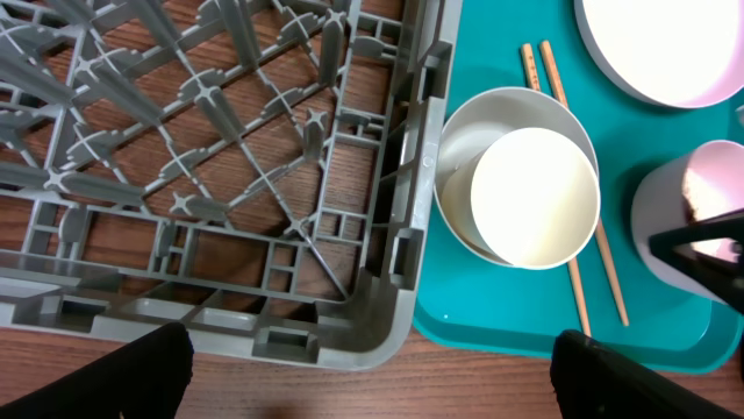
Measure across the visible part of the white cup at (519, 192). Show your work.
Real size ≈ 7.6 cm
Opposite edges: (487, 148), (568, 259)
Size in pixels = √((568 - 487)² + (259 - 148)²) = 137 px
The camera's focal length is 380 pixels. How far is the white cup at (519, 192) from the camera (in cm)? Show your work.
Depth = focal length · real size / size in pixels = 380 · 7.6 / 137 = 21.1 cm
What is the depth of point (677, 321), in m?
0.32
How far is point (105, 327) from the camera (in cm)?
15.6
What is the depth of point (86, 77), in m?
0.17
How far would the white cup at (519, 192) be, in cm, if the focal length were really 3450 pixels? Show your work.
Depth = focal length · real size / size in pixels = 3450 · 7.6 / 137 = 191.4 cm
